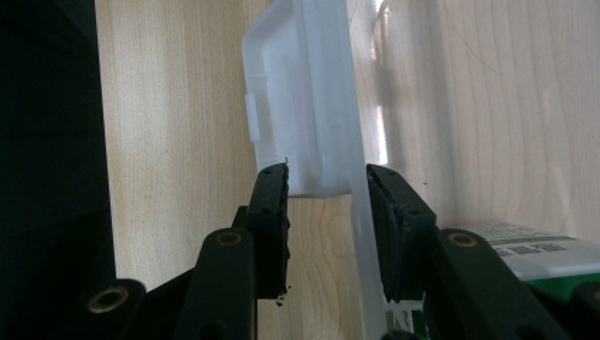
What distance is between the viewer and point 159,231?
177mm

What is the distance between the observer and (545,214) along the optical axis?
6.66 inches

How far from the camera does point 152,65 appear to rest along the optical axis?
18.0 centimetres

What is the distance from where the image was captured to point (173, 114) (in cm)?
17.8

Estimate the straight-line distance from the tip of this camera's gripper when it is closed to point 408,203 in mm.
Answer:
40

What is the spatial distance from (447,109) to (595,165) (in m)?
0.085

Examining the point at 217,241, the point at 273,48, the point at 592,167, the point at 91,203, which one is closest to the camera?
the point at 217,241

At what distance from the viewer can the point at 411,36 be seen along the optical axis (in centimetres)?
17.4

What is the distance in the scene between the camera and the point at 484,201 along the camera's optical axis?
0.559 ft

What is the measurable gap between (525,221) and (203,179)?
183mm

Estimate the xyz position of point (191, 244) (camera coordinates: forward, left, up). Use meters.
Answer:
(0.176, 0.062, -0.043)

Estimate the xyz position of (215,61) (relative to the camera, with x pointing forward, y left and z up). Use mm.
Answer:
(178, 49, 63)

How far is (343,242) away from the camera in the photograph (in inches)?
6.81

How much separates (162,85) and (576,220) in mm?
246

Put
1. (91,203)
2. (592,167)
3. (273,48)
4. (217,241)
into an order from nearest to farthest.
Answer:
1. (217,241)
2. (273,48)
3. (592,167)
4. (91,203)

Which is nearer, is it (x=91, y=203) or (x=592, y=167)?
(x=592, y=167)

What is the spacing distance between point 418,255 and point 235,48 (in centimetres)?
15.4

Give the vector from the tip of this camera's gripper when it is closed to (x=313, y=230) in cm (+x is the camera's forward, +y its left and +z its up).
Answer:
(6.1, 0.1, -2.7)

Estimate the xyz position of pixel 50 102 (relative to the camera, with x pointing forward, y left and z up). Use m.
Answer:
(0.194, 0.158, 0.043)

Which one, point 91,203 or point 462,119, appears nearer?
point 462,119

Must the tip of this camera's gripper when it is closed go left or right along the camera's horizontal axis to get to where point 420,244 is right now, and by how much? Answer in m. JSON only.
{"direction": "right", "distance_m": 0.020}

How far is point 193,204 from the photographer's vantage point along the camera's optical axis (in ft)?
0.579

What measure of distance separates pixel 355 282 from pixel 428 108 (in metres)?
0.106

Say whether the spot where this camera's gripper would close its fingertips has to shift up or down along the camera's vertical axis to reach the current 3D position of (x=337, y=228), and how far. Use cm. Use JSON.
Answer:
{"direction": "down", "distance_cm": 2.7}

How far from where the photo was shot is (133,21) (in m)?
0.181

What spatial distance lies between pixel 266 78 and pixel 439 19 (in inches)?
4.55
